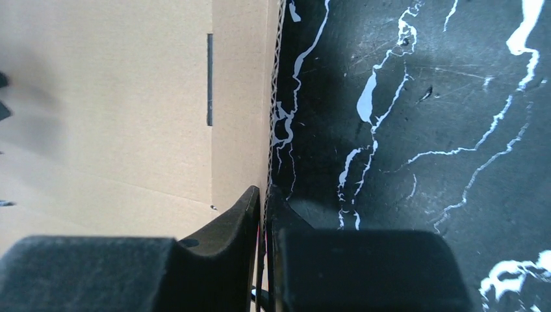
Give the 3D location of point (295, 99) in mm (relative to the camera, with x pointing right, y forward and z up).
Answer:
(12, 171, 36)

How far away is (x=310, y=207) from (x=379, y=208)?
0.140ft

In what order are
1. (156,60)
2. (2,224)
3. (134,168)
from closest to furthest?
(156,60), (134,168), (2,224)

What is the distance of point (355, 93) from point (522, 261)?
0.128 meters

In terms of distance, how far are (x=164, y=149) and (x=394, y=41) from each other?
0.170m

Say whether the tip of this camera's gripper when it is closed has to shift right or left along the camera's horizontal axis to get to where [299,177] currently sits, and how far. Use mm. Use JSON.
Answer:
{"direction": "right", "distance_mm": 23}

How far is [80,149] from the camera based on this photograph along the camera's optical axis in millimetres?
248

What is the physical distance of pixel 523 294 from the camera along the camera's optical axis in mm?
155

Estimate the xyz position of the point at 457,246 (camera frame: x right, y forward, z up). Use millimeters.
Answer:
(104, 160, -50)

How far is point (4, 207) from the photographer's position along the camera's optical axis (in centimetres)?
31.8

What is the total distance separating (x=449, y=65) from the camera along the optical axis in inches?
5.48

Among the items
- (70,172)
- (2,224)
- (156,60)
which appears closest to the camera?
(156,60)

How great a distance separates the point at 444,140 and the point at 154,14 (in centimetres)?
19.6

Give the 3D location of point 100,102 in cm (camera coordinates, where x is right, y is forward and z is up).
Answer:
(-14.2, 22.5, 4.6)

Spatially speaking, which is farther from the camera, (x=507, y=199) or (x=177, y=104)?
(x=177, y=104)

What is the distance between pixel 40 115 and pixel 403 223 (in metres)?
0.314

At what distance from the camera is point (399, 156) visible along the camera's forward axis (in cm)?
15.8

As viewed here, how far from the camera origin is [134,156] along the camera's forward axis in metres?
0.227

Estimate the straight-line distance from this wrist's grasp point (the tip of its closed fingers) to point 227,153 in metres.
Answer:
0.057

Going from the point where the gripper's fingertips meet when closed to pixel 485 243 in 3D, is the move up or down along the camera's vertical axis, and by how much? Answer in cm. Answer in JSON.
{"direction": "down", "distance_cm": 2.9}

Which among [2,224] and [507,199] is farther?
[2,224]

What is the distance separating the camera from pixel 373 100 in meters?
0.156

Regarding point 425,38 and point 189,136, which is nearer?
point 425,38

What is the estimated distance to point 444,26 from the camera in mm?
136

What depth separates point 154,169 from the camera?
0.732ft

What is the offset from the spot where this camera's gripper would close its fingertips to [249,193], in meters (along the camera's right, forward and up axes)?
(-0.004, -0.019, 0.002)
